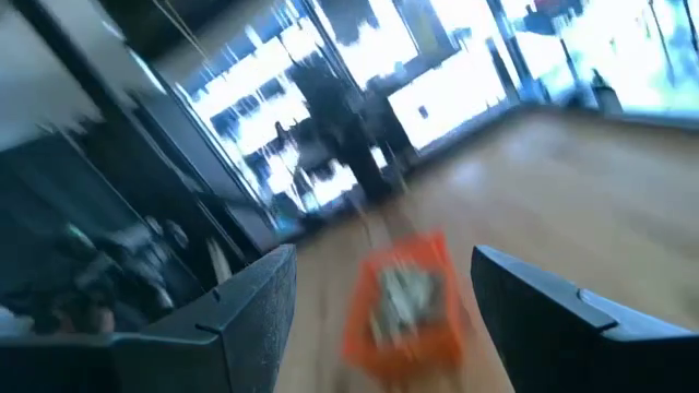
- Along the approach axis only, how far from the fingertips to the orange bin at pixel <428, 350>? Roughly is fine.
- The orange bin at pixel <428, 350>: 14 centimeters.
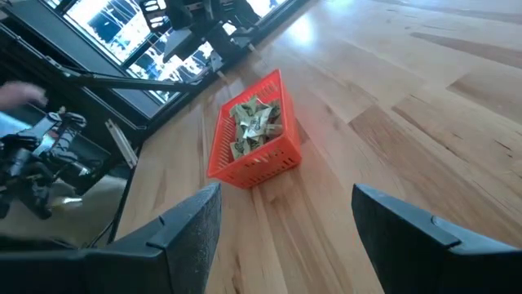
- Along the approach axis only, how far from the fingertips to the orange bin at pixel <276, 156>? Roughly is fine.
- The orange bin at pixel <276, 156>: 18 centimeters.
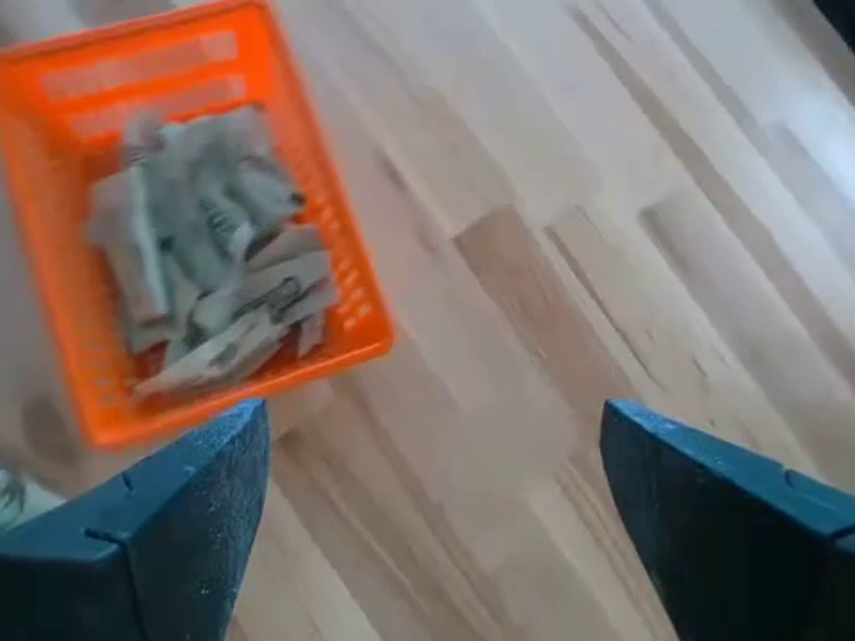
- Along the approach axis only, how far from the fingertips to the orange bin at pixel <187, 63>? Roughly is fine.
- The orange bin at pixel <187, 63>: 16 centimeters.
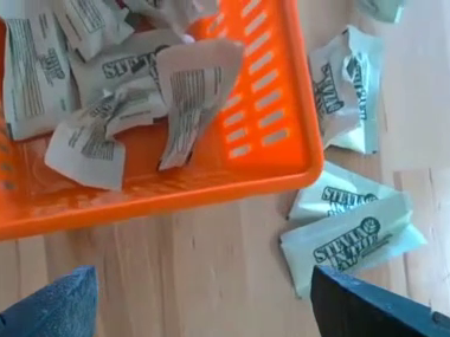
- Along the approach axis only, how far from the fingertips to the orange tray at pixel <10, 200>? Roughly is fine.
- The orange tray at pixel <10, 200>: 3 centimeters.
